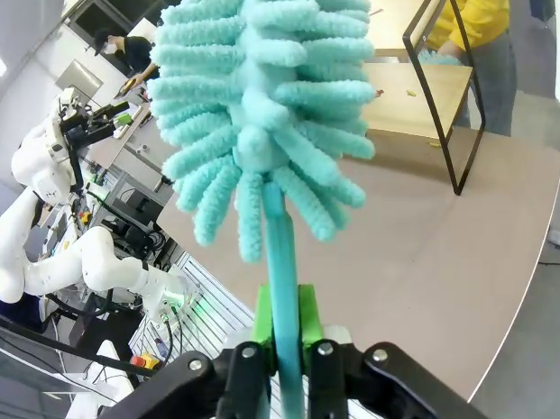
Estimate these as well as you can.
<question>The shelves @ column 416, row 93 vs the spot at column 380, row 65: is the first one nearer the camera?</question>
<answer>Yes.</answer>
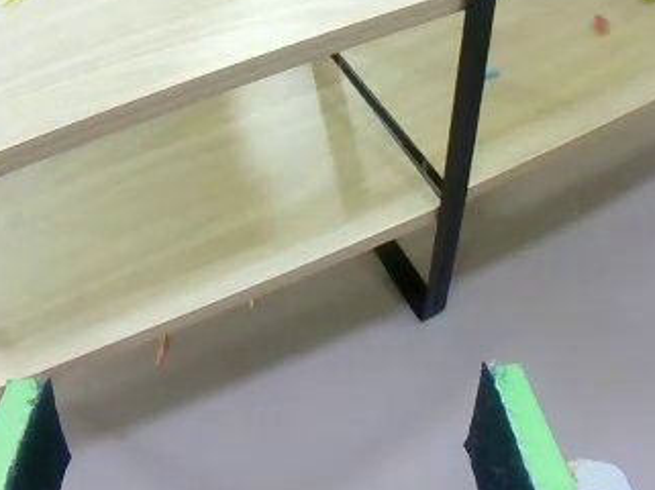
<question>The spot at column 419, row 154 vs the spot at column 382, row 366: is the first one nearer the camera?</question>
<answer>Yes.</answer>
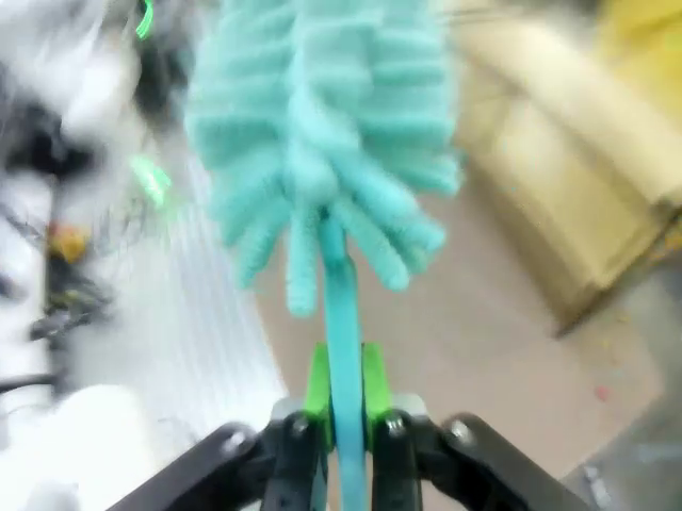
<question>The teal duster @ column 319, row 137 vs the spot at column 464, row 398: is the first one nearer the camera?</question>
<answer>Yes.</answer>
